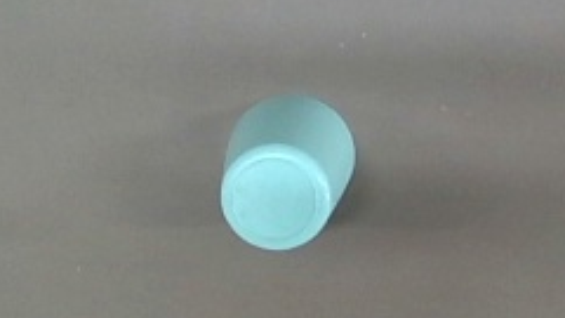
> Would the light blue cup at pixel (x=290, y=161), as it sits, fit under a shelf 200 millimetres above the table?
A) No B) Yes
B
